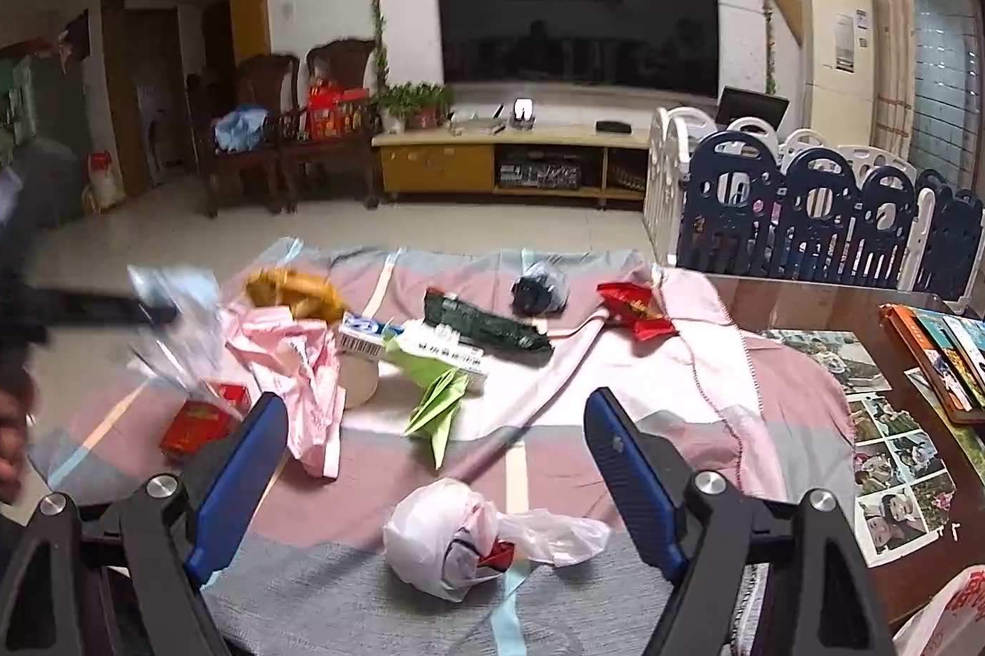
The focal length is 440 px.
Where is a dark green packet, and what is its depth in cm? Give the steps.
Position in the image: (488, 327)
Opposite edges: (423, 305), (548, 354)
Apparent size = √((548 - 423)² + (354 - 305)²) = 134 px
Real size ≈ 13.9 cm
Distance = focal length × real size / apparent size = 440 × 13.9 / 134 = 45.6 cm
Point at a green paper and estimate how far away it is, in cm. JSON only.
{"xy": [439, 402], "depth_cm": 33.7}
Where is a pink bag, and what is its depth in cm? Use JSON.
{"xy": [297, 366], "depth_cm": 32.8}
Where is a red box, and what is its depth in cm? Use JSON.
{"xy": [197, 427], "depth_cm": 32.2}
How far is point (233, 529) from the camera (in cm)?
7.9
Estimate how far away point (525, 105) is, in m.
2.295
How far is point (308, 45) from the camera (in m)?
2.597
